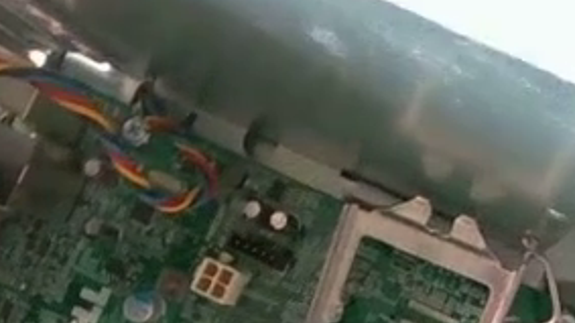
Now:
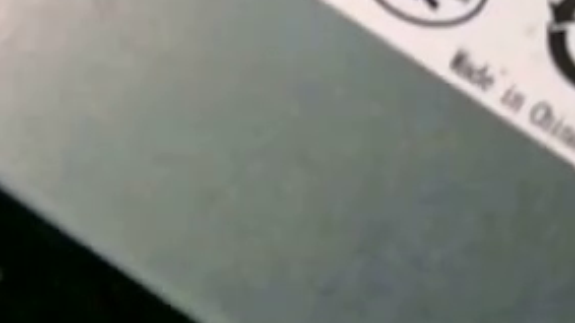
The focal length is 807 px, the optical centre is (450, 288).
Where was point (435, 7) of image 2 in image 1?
out of view
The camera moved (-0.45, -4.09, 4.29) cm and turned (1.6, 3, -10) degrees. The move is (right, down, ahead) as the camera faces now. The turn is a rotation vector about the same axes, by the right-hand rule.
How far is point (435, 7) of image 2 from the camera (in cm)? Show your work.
Match in image 1: out of view, so can't triangulate
Depth by eye ≈ 4.5 cm
